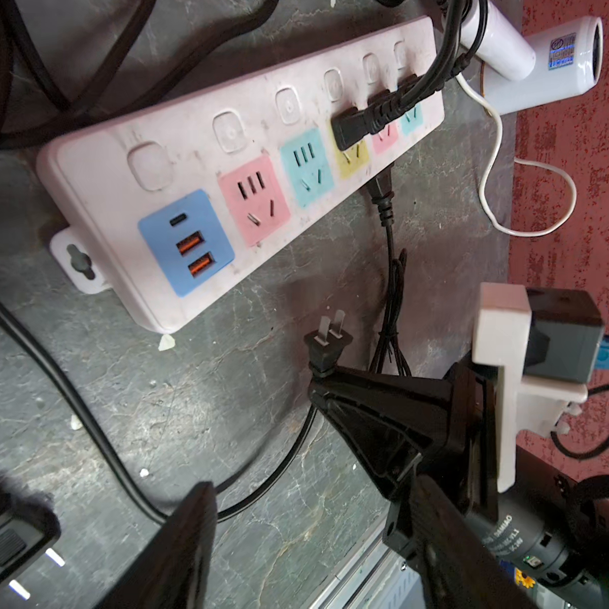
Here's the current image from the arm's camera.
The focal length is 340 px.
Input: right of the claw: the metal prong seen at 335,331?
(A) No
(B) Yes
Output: (B) Yes
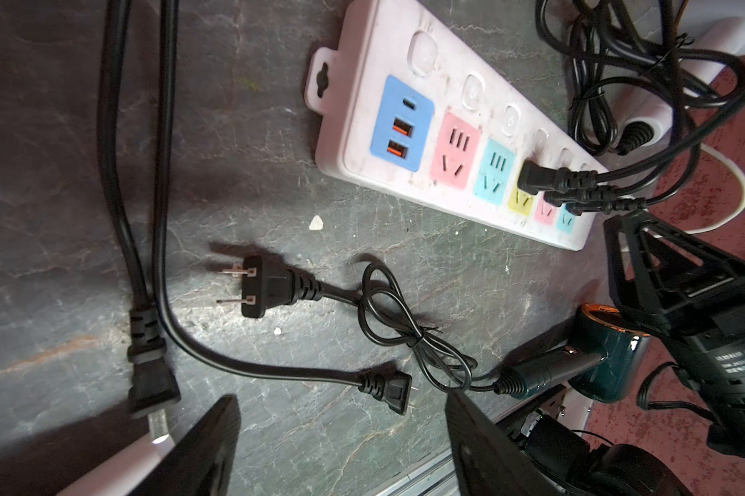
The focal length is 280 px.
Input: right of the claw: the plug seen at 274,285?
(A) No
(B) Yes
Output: (A) No
